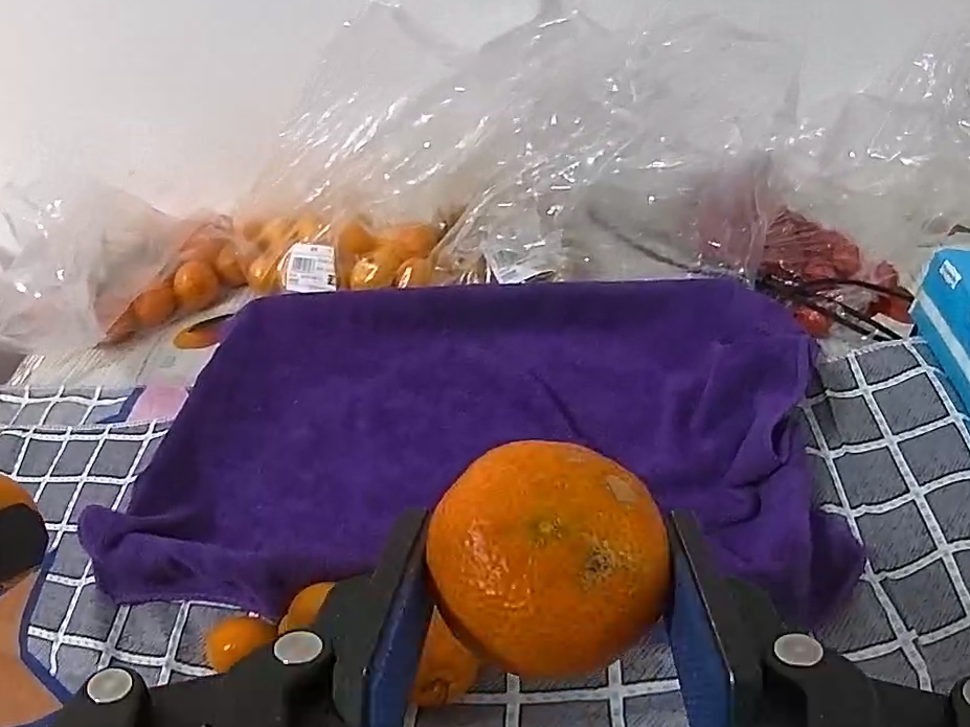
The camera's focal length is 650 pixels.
Q1. Would the centre of the photo get closer to the purple towel at (335, 413) if the purple towel at (335, 413) were nudged slightly leftward?
A1. no

Q2. If the camera pans steadily, which direction, left or right, keeps the purple towel at (335, 413) in view the longest?
A2. left

